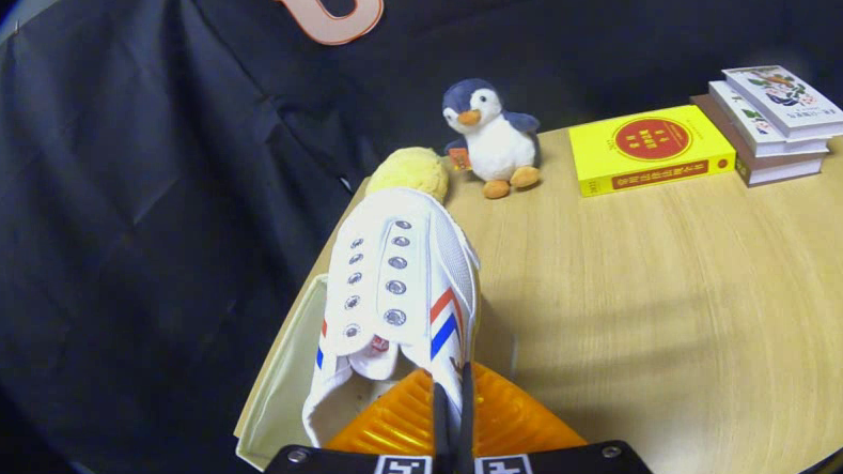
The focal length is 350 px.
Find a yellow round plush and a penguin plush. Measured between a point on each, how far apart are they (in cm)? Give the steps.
Yellow round plush: at (410, 169), depth: about 60.5 cm
Penguin plush: at (496, 132), depth: about 56.4 cm
Offset across the image: about 16.0 cm
Depth offset = 60.5 - 56.4 = 4.1 cm
Total distance = sqrt(offset across the image^2 + depth offset^2) = sqrt(16.0^2 + 4.1^2) = 16.5 cm
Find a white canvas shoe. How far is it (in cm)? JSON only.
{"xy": [405, 262], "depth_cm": 16.1}
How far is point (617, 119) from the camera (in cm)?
58.2
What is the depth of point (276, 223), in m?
0.994
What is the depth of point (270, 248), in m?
0.989
